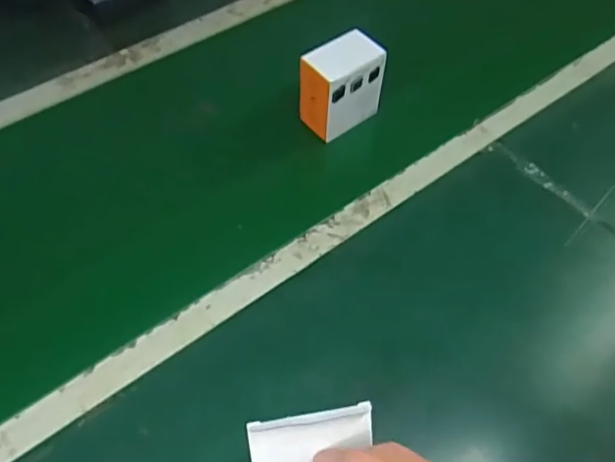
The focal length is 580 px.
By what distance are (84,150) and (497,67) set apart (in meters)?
0.847

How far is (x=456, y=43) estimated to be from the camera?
1.239 meters

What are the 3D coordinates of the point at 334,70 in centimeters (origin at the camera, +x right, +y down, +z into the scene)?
(3.5, -20.5, 74.0)

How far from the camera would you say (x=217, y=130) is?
2.873ft

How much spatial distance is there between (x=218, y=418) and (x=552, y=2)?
41.22 inches

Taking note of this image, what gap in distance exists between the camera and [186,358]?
627 millimetres

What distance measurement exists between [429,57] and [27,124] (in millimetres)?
825

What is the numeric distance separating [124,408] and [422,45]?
98.3 cm

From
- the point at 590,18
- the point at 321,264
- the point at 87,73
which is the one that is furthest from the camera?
the point at 590,18

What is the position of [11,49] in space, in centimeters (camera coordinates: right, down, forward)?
(-46.1, -28.3, 90.0)

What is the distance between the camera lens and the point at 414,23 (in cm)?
125.2

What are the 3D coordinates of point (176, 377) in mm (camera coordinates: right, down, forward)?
(-139, 156, 615)

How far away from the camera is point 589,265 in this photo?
2.317 ft

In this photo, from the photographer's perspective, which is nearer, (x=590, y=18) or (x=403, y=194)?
(x=403, y=194)

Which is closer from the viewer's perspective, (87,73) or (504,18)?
(87,73)

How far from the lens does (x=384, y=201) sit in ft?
2.468

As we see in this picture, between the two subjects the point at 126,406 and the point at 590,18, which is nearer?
the point at 126,406

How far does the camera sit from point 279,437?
0.445 m

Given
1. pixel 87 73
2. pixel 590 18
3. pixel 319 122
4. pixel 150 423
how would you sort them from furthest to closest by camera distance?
pixel 590 18
pixel 87 73
pixel 319 122
pixel 150 423

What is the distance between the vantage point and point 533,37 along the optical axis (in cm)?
118.7

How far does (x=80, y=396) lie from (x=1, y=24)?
0.635m

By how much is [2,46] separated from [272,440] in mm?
783

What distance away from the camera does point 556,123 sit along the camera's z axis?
81.5cm
